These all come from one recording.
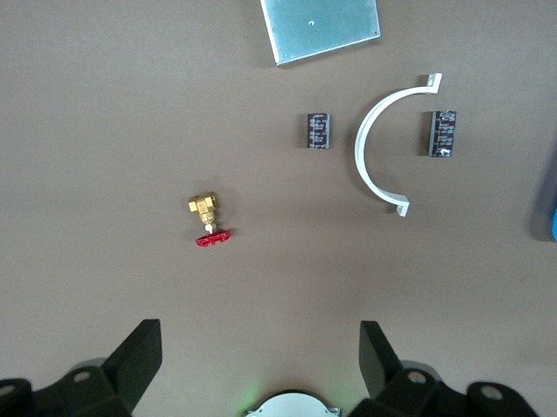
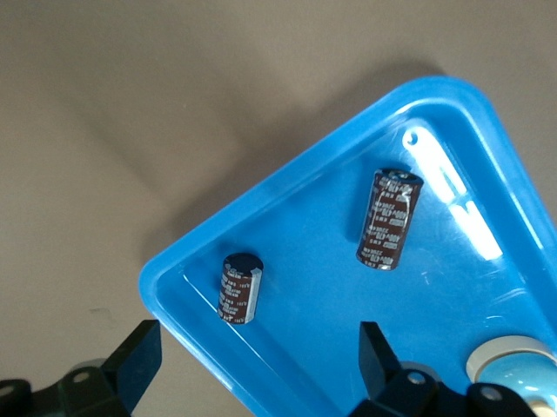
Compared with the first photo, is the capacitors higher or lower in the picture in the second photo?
lower
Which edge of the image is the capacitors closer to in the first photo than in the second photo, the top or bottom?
top
